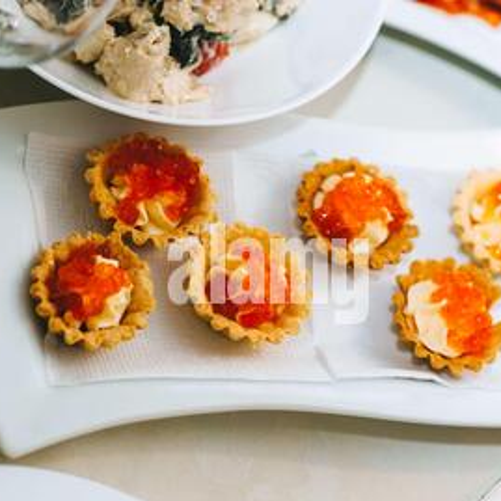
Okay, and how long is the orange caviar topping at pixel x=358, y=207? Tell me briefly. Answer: Roughly 3.6 centimetres at its longest.
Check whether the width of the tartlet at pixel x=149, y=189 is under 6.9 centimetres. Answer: Yes.
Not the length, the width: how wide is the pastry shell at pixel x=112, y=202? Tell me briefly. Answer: Somewhere near 5.3 centimetres.
